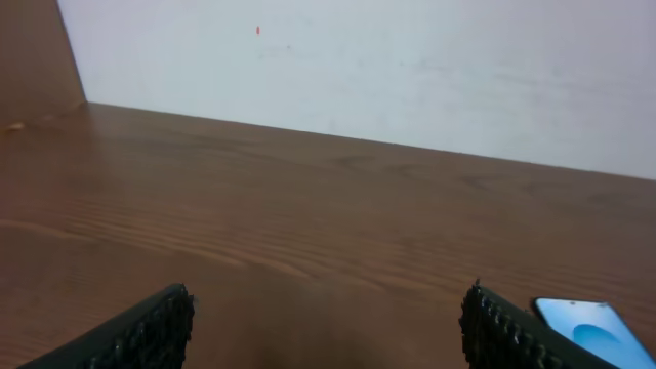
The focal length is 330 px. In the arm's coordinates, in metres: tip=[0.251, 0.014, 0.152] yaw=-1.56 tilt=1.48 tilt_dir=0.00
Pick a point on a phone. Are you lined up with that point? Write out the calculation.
Phone: at (586, 321)
Where the gripper would land, going straight down: below the image
Offset right in the image ≈ 0.244 m
Offset up in the image ≈ 0.125 m
Image right, in the arm's axes = (cos(yaw), sin(yaw)) = (cos(-1.56), sin(-1.56)) = (0.011, -1.000)
Image up, in the arm's axes = (-sin(yaw), cos(yaw)) = (1.000, 0.011)
Move = offset right × image right + offset up × image up = 0.244 × (0.011, -1.000) + 0.125 × (1.000, 0.011) = (0.128, -0.243) m
Goal = tip + move = (0.251, 0.014) + (0.128, -0.243) = (0.379, -0.229) m
Length of the move = √(0.128² + (-0.243)²) = 0.275 m
Lined up (within 0.02 m)? 0.275 ≥ 0.02, so no
